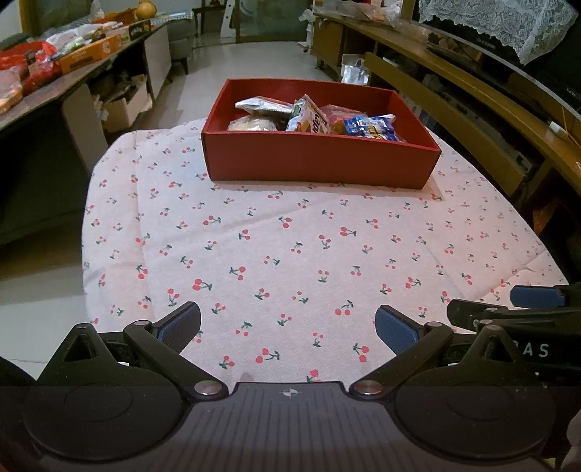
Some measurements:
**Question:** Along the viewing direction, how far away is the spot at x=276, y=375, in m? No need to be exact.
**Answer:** ~0.20 m

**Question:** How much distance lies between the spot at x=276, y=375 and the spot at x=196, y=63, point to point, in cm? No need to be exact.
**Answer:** ~206 cm

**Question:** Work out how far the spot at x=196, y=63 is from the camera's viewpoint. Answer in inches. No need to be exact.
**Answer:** ~61 in

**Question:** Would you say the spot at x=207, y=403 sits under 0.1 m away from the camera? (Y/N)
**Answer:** Y

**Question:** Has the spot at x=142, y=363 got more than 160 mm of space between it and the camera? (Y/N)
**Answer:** N

